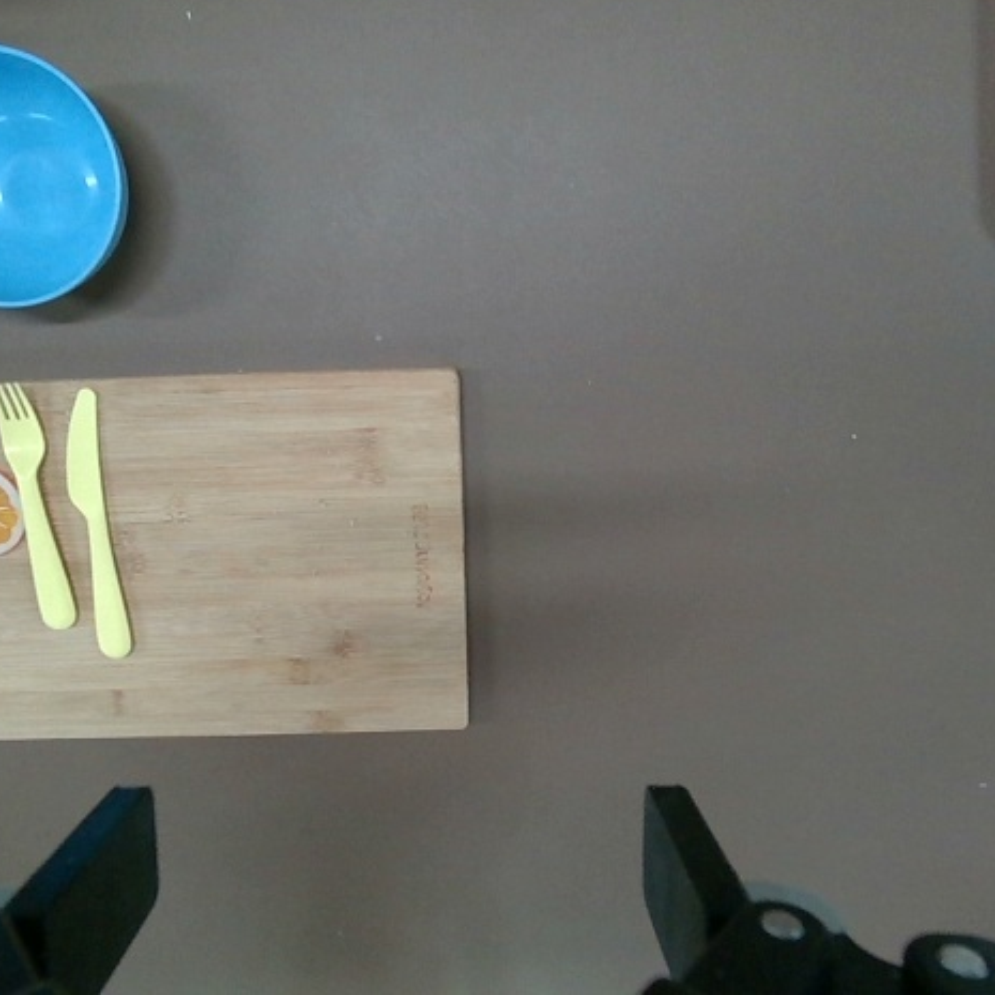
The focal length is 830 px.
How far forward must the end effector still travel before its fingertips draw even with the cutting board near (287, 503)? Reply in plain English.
Projected onto the approach axis, the distance from the fingertips to the cutting board near (287, 503) comes to 36.4 centimeters.
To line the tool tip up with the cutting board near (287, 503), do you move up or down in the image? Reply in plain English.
As shown by the wrist cam, the gripper reaches the cutting board near (287, 503) in aim by moving up.
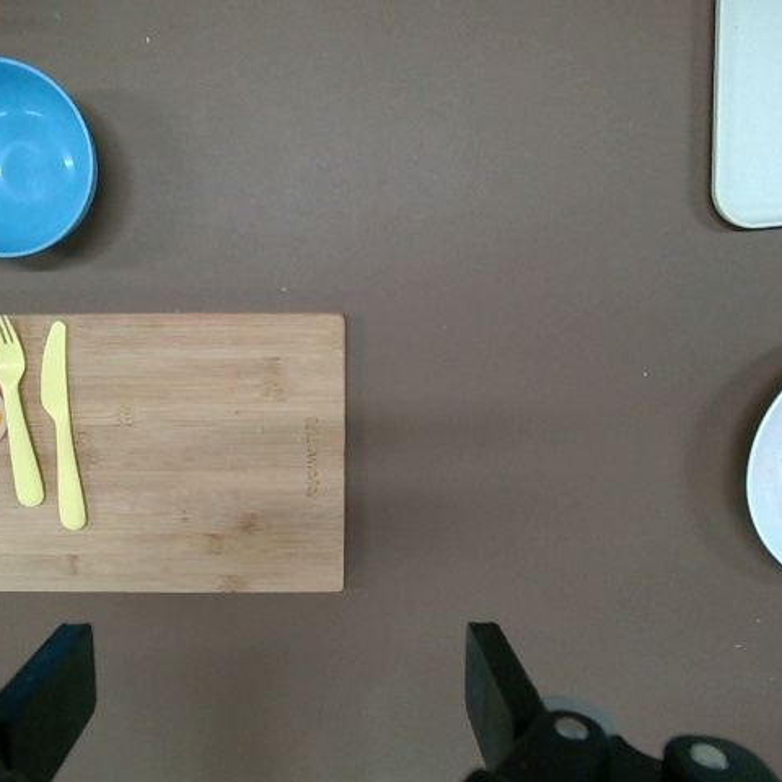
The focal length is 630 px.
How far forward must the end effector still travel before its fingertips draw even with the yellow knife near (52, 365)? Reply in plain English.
Projected onto the approach axis, the distance from the fingertips to the yellow knife comes to 35.1 centimeters.
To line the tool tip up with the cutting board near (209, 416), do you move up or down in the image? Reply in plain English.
As shown by the wrist cam, the gripper reaches the cutting board near (209, 416) in aim by moving up.
